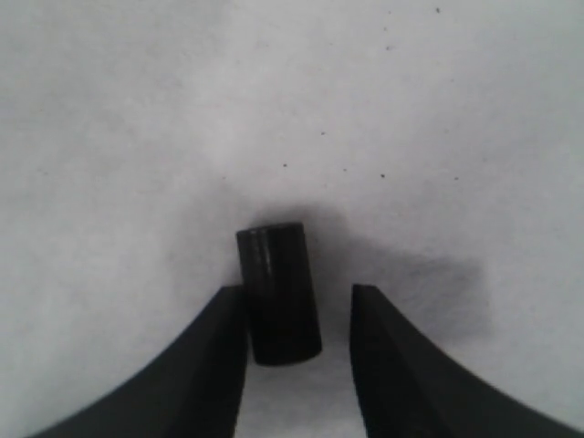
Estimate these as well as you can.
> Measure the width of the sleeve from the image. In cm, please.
Probably around 1.7cm.
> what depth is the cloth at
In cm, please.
Roughly 13.2cm.
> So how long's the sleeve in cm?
Looks like 3.4cm.
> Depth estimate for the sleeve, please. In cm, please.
The camera is 10.9cm from the sleeve.
